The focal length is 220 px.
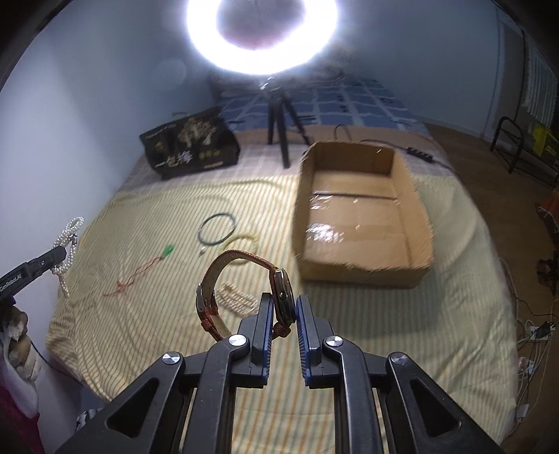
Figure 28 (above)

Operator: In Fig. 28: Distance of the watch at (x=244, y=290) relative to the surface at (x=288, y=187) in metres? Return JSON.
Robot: {"estimate_m": 0.213}
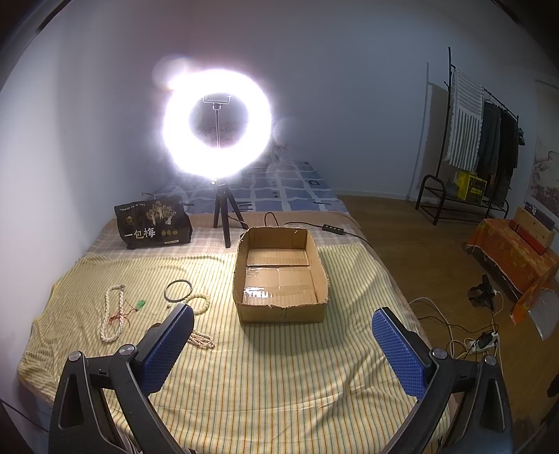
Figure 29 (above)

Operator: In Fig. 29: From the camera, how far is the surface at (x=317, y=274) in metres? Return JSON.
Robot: {"estimate_m": 0.464}
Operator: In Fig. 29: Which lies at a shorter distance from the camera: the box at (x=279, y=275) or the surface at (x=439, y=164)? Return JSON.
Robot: {"estimate": "box at (x=279, y=275)"}
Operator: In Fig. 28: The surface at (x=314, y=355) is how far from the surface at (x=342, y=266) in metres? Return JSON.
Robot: {"estimate_m": 0.152}
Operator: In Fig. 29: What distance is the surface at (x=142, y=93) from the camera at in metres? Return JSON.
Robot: {"estimate_m": 0.748}
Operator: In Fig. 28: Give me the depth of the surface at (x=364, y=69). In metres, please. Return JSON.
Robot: {"estimate_m": 1.089}
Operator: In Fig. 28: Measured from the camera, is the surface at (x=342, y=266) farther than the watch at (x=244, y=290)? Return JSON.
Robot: {"estimate": false}
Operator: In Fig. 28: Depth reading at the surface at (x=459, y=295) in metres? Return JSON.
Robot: {"estimate_m": 0.226}
